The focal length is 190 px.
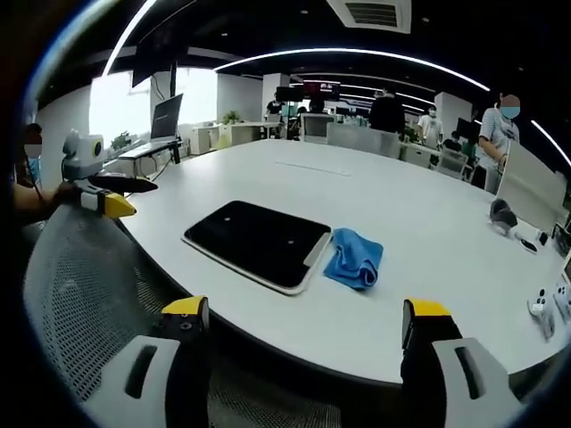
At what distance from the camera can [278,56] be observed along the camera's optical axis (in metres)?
3.873

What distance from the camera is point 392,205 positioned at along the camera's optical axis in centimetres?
44.3

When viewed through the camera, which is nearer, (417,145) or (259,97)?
(417,145)

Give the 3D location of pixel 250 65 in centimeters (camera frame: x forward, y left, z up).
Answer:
(435.0, 144.3, 473.3)

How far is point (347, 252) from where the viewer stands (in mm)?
251

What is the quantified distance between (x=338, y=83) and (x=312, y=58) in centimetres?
260.8

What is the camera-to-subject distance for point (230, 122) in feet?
12.765

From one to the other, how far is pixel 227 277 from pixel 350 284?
6.34 inches

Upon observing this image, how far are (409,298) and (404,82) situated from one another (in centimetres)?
671.0

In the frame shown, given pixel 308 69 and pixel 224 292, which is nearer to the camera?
pixel 224 292

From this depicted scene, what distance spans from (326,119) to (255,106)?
4.965m

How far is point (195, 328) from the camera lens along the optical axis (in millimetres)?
68

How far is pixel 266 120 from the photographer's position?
448.5 centimetres

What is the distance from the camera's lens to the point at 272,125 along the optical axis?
394.3cm

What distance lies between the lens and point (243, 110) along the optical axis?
212.76 inches

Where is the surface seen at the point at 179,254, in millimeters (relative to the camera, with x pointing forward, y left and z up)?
(255, 187, -61)

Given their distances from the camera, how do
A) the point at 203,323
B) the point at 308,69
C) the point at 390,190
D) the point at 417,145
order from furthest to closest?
the point at 308,69 > the point at 417,145 > the point at 390,190 > the point at 203,323

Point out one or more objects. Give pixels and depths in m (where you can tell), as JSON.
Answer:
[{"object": "bench", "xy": [428, 233], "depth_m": 0.336}, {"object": "mirror", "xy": [257, 241]}, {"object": "cleaning cloth", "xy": [354, 260], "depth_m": 0.230}]
